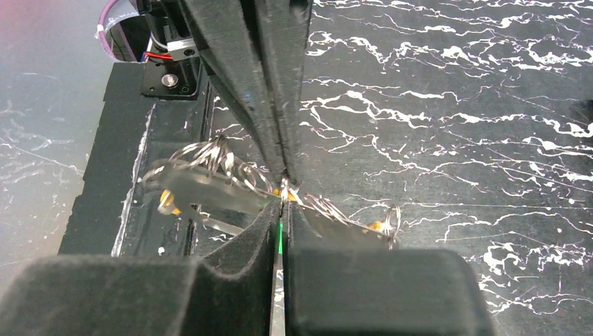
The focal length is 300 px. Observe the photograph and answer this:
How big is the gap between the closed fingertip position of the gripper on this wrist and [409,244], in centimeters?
22.8

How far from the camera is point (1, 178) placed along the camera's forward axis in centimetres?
31.6

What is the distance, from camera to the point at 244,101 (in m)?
0.126

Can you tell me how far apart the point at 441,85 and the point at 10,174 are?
0.540 m

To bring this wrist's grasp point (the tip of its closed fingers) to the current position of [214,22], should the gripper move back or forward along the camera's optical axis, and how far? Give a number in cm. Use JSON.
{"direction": "back", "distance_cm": 4.0}

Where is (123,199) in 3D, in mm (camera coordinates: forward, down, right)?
(317, 30, -183)

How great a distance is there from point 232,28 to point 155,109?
0.986 feet

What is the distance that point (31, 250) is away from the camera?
0.944 feet

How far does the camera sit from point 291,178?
14.8 cm

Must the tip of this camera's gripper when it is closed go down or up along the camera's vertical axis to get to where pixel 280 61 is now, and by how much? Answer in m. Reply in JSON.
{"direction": "up", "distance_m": 0.061}

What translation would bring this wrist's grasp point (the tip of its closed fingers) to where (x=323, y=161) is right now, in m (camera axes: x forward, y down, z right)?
(0.212, -0.029, 0.039)

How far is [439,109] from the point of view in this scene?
414 mm

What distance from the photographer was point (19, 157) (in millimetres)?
327

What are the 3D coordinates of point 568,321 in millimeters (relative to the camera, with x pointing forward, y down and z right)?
(307, 153, 276)

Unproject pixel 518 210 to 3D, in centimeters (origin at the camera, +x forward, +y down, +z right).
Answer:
(35.8, 4.7, 26.4)

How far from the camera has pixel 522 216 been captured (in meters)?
0.355

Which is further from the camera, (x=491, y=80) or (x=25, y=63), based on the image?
(x=491, y=80)

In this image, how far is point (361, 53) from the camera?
1.468 ft

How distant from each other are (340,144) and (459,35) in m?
0.302

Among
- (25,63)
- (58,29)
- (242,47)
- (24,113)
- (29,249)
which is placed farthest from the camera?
(58,29)

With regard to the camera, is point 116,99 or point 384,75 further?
point 384,75

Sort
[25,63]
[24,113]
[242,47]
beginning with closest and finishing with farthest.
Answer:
[242,47] → [24,113] → [25,63]

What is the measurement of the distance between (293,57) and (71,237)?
0.991 ft

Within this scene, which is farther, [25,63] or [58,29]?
[58,29]

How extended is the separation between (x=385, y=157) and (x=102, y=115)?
0.346m

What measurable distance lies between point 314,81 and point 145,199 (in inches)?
10.11

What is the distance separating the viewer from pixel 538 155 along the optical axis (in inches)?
15.60
